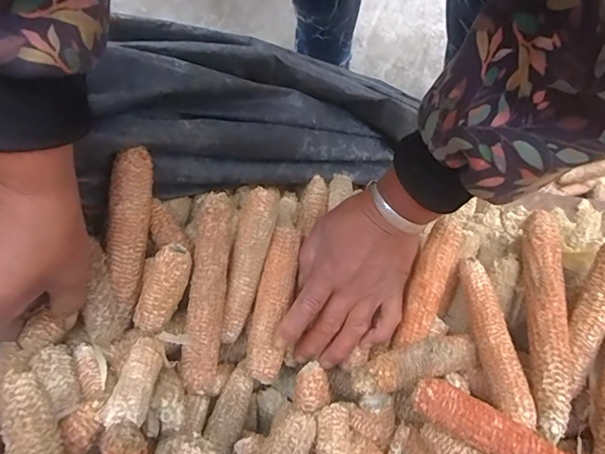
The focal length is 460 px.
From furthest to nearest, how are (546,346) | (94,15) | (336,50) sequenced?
(336,50), (546,346), (94,15)

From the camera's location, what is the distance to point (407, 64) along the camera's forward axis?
1093mm

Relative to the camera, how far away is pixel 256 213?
391 millimetres

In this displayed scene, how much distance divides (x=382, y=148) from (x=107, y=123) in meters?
0.341

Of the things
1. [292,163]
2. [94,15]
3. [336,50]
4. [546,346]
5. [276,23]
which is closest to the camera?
[94,15]

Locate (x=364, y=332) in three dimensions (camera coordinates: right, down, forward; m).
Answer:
(0.054, 0.091, 0.395)

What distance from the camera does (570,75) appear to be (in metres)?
0.247

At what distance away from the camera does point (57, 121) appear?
28.8cm

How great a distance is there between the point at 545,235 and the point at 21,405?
0.410 meters

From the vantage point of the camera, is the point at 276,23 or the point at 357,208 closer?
the point at 357,208

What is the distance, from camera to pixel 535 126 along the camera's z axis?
275mm

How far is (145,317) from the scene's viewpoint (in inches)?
14.74

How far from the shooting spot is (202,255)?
0.378 m

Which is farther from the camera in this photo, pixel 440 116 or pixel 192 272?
pixel 192 272

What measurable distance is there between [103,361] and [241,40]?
350mm

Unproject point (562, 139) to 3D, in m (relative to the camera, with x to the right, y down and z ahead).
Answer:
(0.152, -0.051, 0.269)

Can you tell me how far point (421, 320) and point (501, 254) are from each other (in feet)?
0.365

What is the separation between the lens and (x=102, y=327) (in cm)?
36.3

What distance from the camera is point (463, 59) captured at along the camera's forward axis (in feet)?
0.939

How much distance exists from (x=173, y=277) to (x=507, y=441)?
10.90 inches

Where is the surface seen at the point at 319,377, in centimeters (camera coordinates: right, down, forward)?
(1.4, 12.0, 36.8)

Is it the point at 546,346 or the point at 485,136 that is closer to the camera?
the point at 485,136

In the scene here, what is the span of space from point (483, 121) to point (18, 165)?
0.279 m
